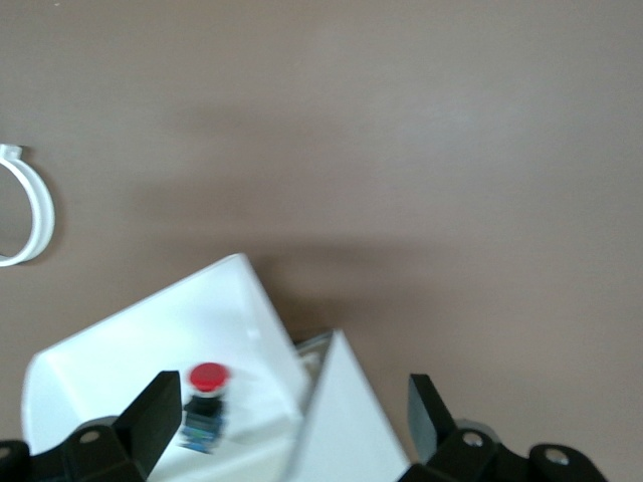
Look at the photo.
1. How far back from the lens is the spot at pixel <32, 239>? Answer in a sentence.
Relative to the camera, the spot at pixel <32, 239> sits at a depth of 53.1 centimetres.
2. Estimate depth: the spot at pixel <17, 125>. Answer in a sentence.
The range from the camera to the spot at pixel <17, 125> is 53.5 centimetres.
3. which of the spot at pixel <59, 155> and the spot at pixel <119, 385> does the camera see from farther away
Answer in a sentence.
Of the spot at pixel <59, 155> and the spot at pixel <119, 385>, the camera is farther from the spot at pixel <59, 155>.
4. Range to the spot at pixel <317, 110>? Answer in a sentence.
The scene depth at the spot at pixel <317, 110> is 47.3 centimetres.
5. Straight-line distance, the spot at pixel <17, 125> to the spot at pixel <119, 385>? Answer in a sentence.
The vector from the spot at pixel <17, 125> to the spot at pixel <119, 385> has a length of 39.7 centimetres.
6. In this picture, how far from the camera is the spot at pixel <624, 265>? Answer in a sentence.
The distance from the camera to the spot at pixel <624, 265> comes out to 45.0 centimetres.
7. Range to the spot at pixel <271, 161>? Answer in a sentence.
The camera is separated from the spot at pixel <271, 161> by 49.1 centimetres.
